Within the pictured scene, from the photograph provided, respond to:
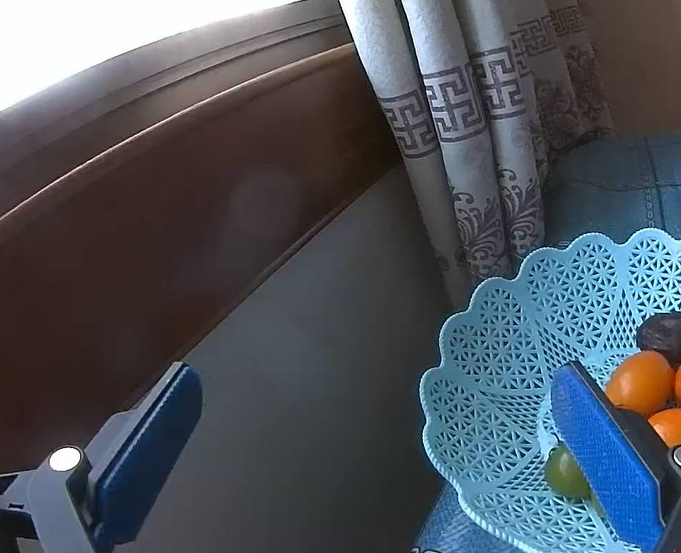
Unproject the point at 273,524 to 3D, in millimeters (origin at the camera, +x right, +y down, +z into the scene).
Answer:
(-47, 166, 257)

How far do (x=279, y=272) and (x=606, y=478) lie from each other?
0.230 meters

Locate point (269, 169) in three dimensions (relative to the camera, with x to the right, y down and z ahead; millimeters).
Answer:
(-46, -68, 271)

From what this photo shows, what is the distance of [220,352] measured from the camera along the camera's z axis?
24.4cm

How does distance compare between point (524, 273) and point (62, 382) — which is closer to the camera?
point (62, 382)

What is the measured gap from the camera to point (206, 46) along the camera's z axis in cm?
32.8

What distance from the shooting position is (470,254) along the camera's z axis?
32.1 centimetres

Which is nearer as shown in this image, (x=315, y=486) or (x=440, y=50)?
(x=440, y=50)

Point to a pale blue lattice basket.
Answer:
(506, 348)

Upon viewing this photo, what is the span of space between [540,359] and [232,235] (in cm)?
20.4

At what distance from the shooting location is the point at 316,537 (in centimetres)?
27.6

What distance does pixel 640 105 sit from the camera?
2.900ft

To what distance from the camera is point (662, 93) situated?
2.713ft

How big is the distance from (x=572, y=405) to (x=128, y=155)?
22.1 cm

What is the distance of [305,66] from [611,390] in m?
0.287

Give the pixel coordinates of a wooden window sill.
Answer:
(94,220)

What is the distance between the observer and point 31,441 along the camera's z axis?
0.527 feet

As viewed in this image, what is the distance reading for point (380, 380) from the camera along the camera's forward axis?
0.336 m

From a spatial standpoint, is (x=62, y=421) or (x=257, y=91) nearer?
(x=62, y=421)
